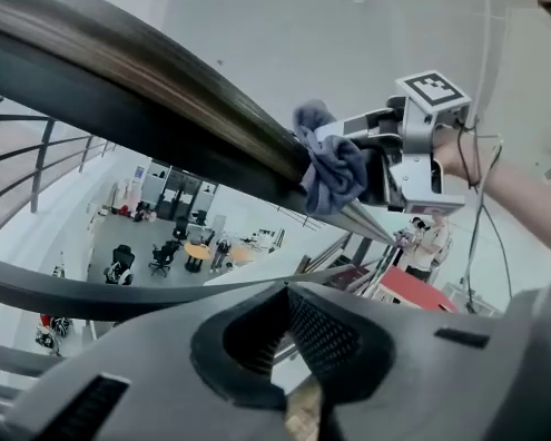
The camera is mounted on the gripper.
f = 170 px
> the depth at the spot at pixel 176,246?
The spot at pixel 176,246 sits about 4393 millimetres away.
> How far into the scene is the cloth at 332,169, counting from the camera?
Estimated at 180 millimetres.
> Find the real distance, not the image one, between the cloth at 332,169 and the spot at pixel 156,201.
Straight line: 8622 millimetres.
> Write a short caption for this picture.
Wiping a handrail with a gripper-held cloth
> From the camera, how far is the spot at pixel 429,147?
I'd estimate 118 millimetres.
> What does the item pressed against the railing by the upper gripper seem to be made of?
It seems to be made of soft fabric.
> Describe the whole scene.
A hand-held gripper with a patterned marker on it presses a bluish-grey cloth against a dark handrail. Below is an open indoor space with office chairs, round wooden-topped tables and other furniture. A person's arm reaches in from the right, and another person stands in the background.
